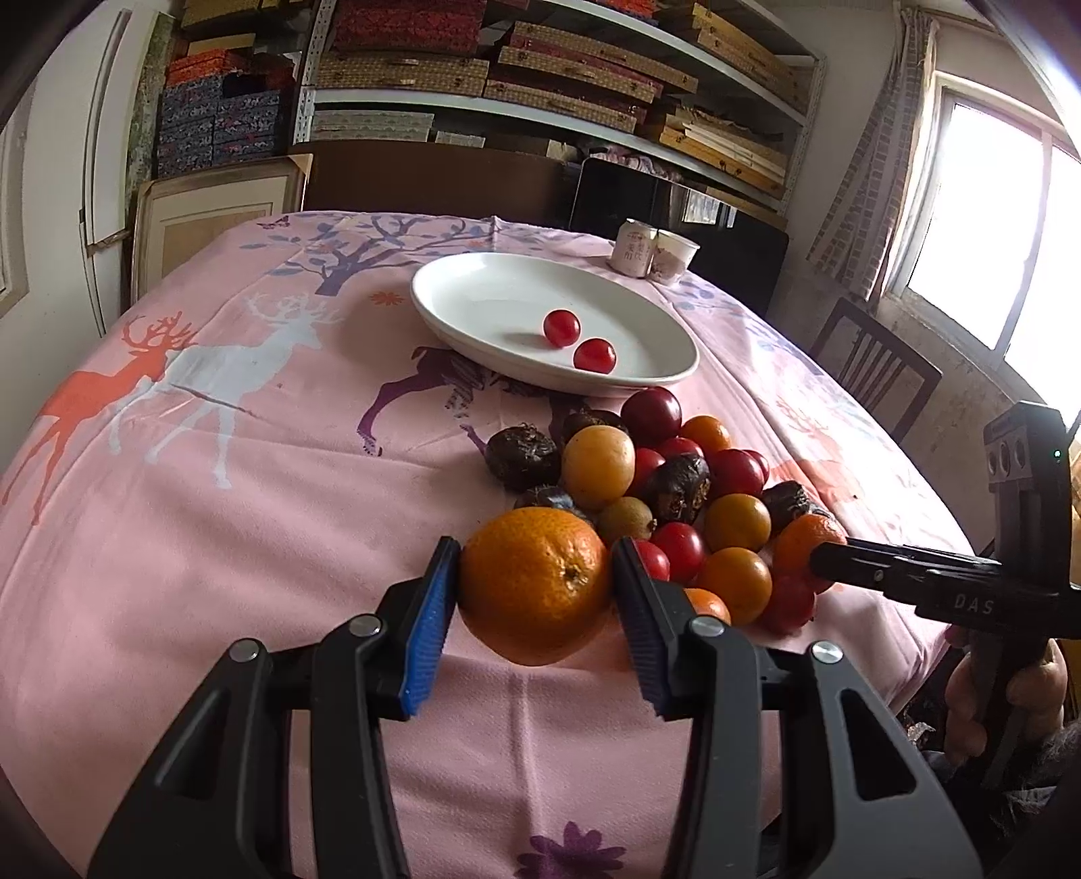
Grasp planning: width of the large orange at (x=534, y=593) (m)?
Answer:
0.041
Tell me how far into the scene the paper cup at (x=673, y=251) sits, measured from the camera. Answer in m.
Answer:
0.598
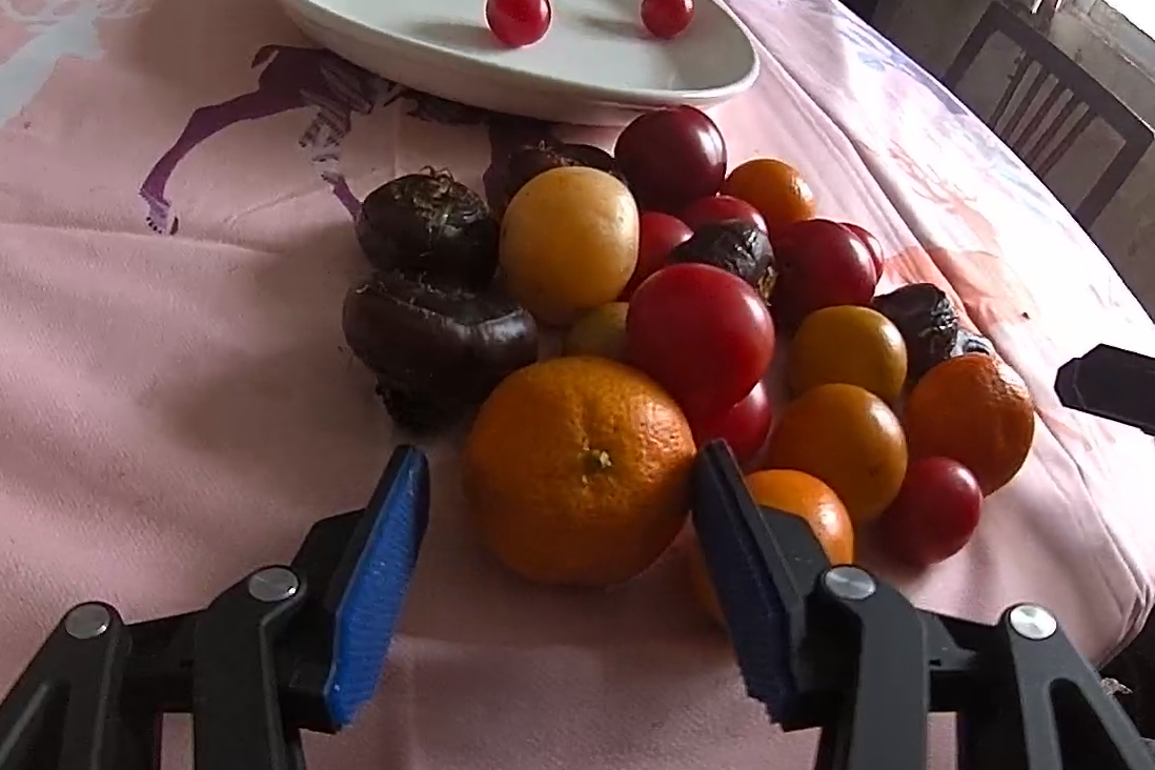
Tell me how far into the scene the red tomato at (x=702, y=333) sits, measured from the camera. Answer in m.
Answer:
0.127
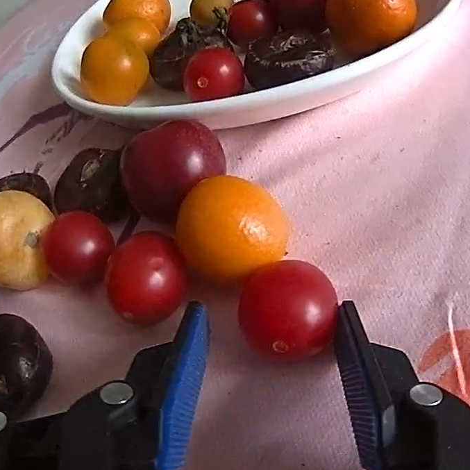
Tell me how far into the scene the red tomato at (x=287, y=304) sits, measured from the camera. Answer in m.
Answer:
0.112
